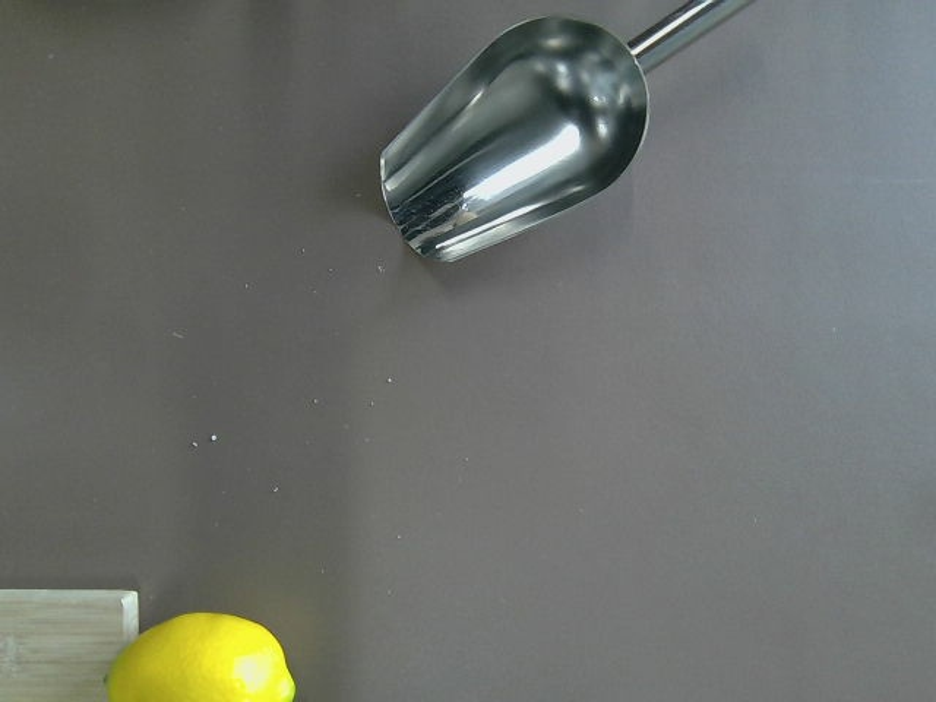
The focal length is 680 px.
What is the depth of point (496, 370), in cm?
38.2
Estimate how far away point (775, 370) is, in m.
0.383
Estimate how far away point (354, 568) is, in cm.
37.8
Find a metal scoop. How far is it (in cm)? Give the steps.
Pixel: (512, 138)
Edge pixels: (496, 39), (624, 167)
Apparent span = √((624 - 496)² + (167 - 39)²) = 181 px
Physical span ≈ 9.4 cm
Distance = focal length × physical span / apparent span = 680 × 9.4 / 181 = 35.3 cm
